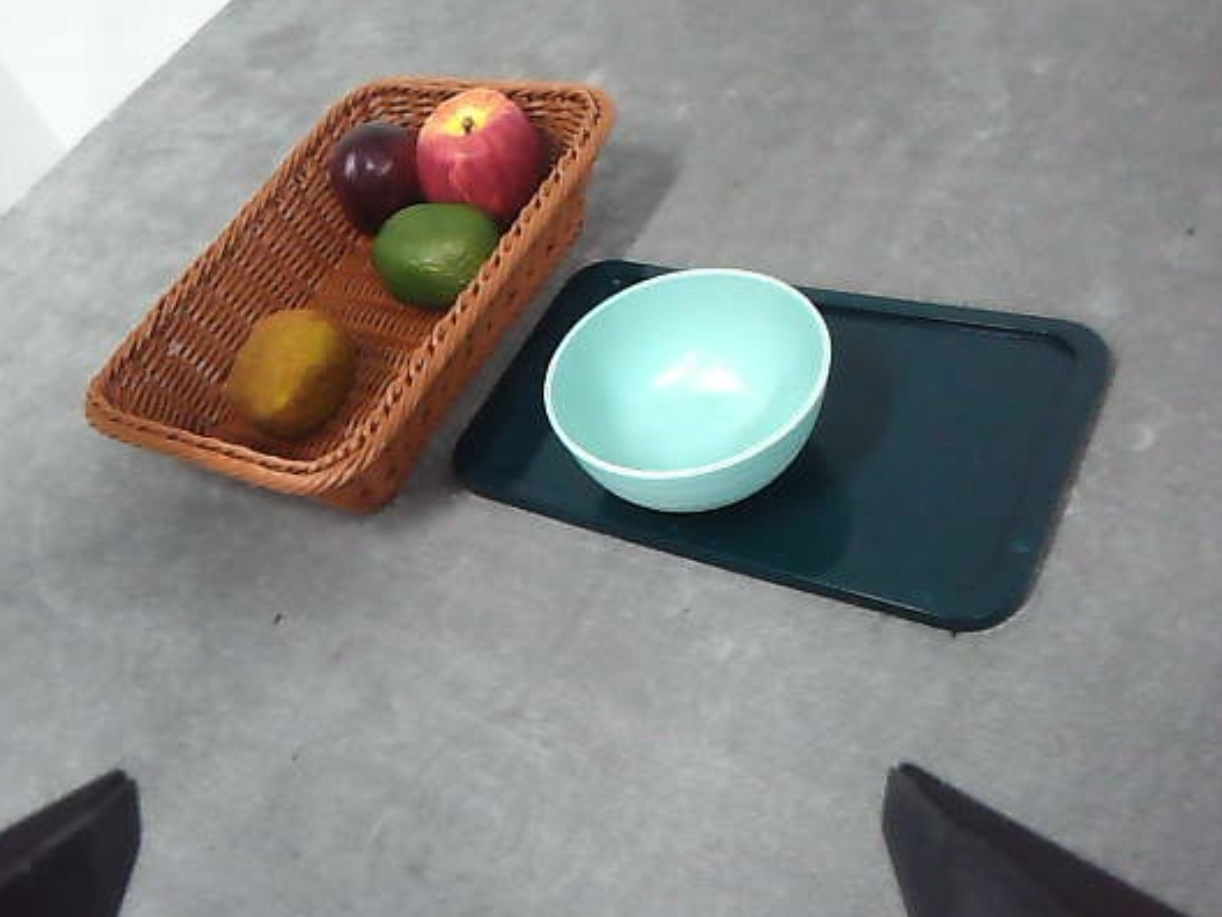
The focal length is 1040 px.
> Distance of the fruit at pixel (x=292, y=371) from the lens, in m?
About 0.531 m from the camera.
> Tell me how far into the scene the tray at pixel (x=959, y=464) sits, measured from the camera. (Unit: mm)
It's roughly 437 mm from the lens.
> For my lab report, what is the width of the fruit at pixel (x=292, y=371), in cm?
I'd put it at 5.9 cm.
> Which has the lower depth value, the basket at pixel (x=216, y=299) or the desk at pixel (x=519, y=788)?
The desk is nearer the lens.
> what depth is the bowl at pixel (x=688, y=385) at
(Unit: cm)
The camera is 49.2 cm from the bowl at pixel (x=688, y=385).
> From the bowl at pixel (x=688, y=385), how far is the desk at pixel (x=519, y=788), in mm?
Best guess: 206 mm.
